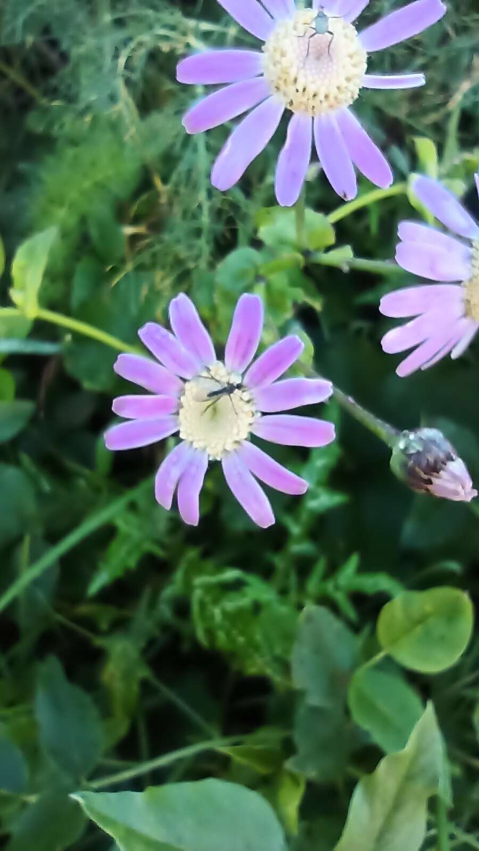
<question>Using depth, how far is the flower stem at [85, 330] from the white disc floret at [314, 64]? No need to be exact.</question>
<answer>5 centimetres.</answer>
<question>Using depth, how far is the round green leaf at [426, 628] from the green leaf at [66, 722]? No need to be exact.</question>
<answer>5 centimetres.</answer>
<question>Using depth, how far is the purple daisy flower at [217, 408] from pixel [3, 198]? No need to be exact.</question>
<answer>7 centimetres.</answer>
